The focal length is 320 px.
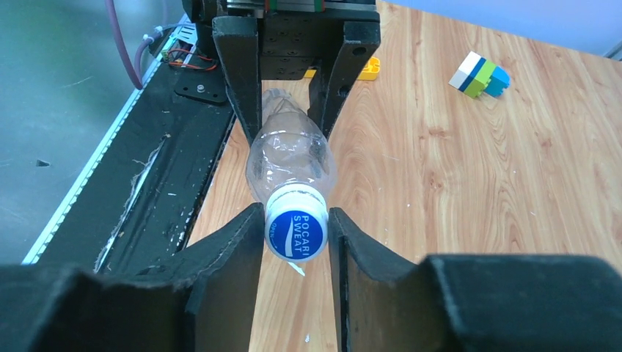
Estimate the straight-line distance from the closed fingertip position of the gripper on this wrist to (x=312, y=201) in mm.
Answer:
10

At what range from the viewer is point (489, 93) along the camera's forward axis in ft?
1.716

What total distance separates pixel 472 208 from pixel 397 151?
11.9 centimetres

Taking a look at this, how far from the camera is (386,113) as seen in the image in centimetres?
46.3

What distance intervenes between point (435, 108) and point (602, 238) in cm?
27.5

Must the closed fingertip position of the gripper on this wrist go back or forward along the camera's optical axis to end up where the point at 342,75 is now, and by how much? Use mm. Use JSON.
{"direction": "forward", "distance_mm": 38}

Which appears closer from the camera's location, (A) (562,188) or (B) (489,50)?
(A) (562,188)

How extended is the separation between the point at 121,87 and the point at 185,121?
0.102 metres

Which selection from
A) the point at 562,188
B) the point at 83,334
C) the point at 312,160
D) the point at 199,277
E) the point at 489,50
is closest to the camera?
the point at 83,334

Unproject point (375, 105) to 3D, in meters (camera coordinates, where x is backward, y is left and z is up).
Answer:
(-0.468, -0.101, 0.103)

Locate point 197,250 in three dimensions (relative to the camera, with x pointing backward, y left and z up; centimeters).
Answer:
(-9.0, 3.2, -2.2)

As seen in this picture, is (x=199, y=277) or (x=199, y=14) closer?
(x=199, y=277)

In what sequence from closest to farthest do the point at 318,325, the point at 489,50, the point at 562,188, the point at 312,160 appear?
the point at 312,160 → the point at 318,325 → the point at 562,188 → the point at 489,50

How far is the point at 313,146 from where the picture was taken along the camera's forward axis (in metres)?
0.190

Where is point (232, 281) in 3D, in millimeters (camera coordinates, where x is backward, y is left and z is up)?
(-92, 22, -31)

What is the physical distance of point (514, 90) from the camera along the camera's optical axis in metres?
0.541

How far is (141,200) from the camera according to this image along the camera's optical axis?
0.336 metres

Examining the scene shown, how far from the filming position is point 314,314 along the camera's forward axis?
30.5 centimetres

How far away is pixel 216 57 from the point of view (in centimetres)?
44.8

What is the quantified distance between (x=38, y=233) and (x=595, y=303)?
39.9cm

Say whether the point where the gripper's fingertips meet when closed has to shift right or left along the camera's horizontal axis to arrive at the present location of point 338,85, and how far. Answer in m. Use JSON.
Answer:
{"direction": "right", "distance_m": 0.025}

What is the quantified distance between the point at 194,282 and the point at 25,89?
473mm

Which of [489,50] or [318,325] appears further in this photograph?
[489,50]

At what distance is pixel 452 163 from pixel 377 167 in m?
0.112

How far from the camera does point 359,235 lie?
0.103 metres

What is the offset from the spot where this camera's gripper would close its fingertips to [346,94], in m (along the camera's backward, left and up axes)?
(-0.054, -0.031, 0.070)

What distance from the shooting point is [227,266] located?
87 mm
